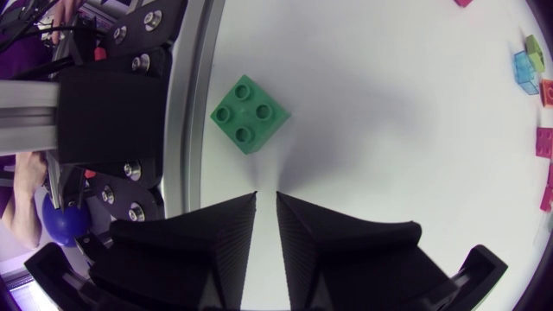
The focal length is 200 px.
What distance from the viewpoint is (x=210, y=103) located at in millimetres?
130

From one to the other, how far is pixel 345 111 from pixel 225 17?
4.29 inches

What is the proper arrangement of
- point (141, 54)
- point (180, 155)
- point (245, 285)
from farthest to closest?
point (245, 285) > point (180, 155) > point (141, 54)

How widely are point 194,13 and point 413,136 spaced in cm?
15.4

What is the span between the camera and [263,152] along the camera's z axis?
0.122m

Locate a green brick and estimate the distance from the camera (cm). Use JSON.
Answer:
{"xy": [249, 113], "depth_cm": 10.3}

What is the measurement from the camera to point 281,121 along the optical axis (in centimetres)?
10.9

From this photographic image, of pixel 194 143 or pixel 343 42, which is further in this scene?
pixel 194 143

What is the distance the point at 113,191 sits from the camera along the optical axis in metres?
0.107

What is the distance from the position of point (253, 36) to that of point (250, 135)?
2.76 inches

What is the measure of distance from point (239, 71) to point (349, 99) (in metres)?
0.072

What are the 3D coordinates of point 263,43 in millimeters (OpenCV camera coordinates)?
(-3, -67, 117)

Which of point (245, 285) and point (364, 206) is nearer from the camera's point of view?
point (364, 206)

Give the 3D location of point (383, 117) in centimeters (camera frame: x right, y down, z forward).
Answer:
(6.7, -1.6, 10.1)

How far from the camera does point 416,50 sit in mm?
90

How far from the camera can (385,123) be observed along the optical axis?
10.1 centimetres

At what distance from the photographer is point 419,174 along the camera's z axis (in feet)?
0.316

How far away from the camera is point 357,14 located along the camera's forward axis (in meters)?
0.098
